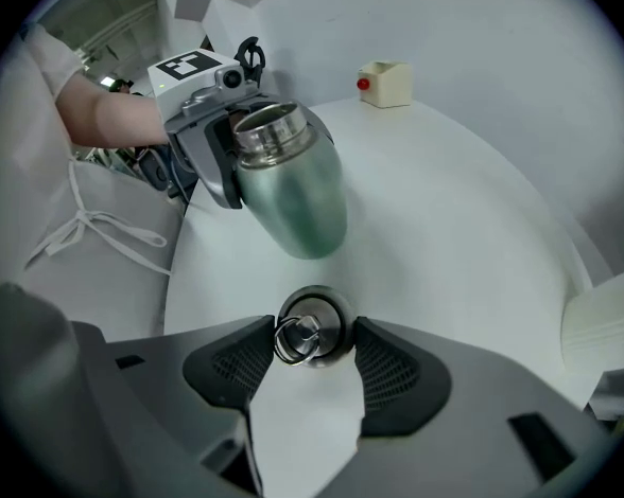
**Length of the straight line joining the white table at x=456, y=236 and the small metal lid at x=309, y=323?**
roughly 17.4 centimetres

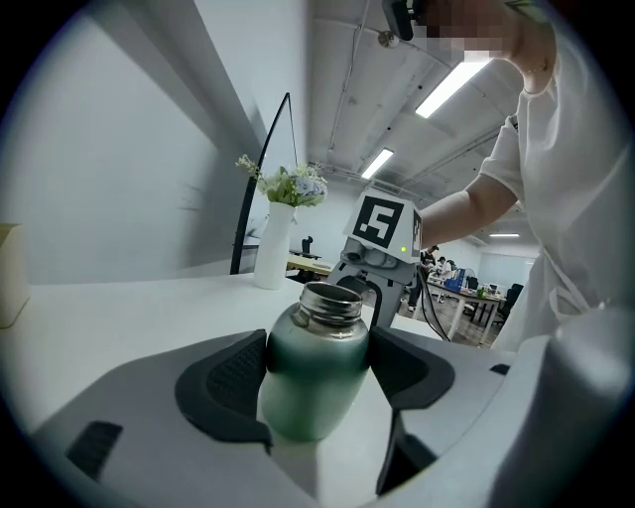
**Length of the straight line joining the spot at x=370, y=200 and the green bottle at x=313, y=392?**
roughly 18.5 centimetres

